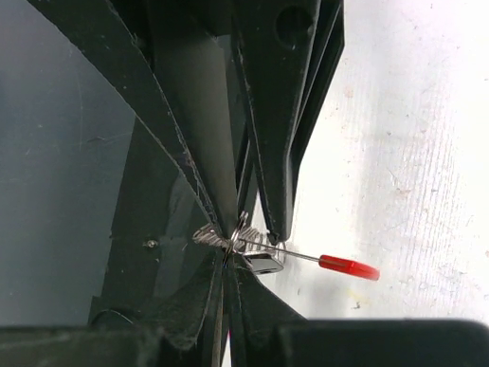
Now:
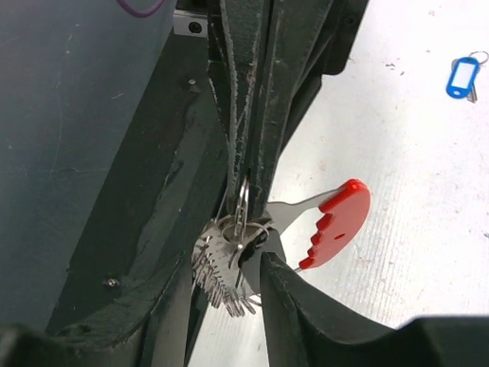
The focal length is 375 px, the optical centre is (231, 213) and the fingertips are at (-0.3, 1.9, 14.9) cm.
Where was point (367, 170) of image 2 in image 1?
[400, 89]
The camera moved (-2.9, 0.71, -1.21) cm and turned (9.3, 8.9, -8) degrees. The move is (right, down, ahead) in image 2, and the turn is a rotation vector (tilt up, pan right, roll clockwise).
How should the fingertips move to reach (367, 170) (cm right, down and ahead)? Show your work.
In image 1: (400, 89)
Lens distortion: small
Without the rotation = (400, 89) rotated by (-9.3, -8.9, 8) degrees = (340, 177)
Disparity in x = 340 - 367 = -27 px
Pixels from centre = 340 - 231 = 109 px
Depth = (focal length * move right - pixels from centre * move ahead) / disparity = (375 * (-2.9) - 109 * (-1.21)) / (-27) = (-1087.5 - (-131.89)) / (-27) = -955.61 / (-27) = 35.4 cm
Right of the camera ≈ 13.0 cm
Down from the camera ≈ -4.2 cm
From the fingertips = (right, down, depth) - fingertips = (13.0, -4.2, 35.4) - (-0.3, 1.9, 14.9) = (13.3, -6.1, 20.5) cm
Between the fingers? no
